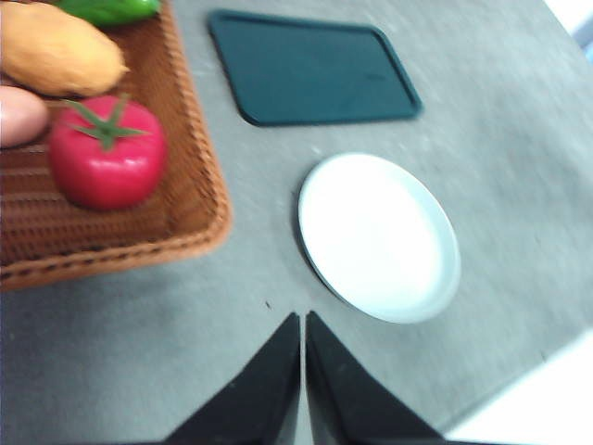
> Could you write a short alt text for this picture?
A brown basket of produce sits on a gray surface near a white dish and a dark tray.
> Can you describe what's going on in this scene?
A gray tabletop holds a brown basket with a few food items in it, including a shiny red one with a green top. Nearby are an empty white dish and an empty dark green tray. Dark gripper fingers reach in from the bottom edge.
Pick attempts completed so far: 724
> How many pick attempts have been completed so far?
So far, 724 pick attempts have been completed.
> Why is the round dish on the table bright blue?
It isn't blue; it's white.
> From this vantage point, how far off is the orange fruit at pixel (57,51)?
31.4 cm
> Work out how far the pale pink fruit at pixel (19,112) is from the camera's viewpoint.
30.1 cm
